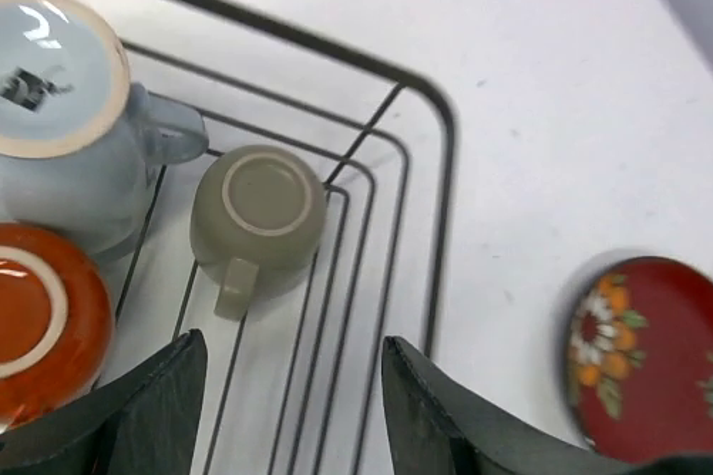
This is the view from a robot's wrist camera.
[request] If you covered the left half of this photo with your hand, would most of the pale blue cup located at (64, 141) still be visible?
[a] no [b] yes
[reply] [a]
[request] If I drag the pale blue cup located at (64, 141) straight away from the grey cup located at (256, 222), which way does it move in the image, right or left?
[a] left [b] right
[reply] [a]
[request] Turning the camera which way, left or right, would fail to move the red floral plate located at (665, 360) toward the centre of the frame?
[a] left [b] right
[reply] [a]
